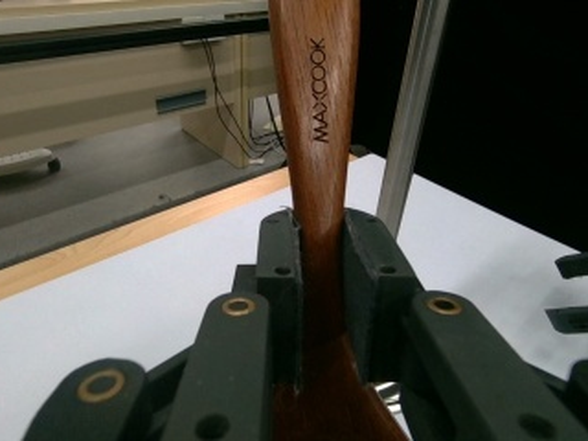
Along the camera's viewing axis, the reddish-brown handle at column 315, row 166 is 95 mm out.
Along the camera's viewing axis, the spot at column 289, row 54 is 90 mm out.
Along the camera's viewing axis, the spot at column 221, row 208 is 573 mm out.
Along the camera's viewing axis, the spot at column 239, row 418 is 47 mm out.
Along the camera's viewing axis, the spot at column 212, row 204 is 578 mm out.
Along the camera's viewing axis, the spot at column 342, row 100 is 93 mm out.
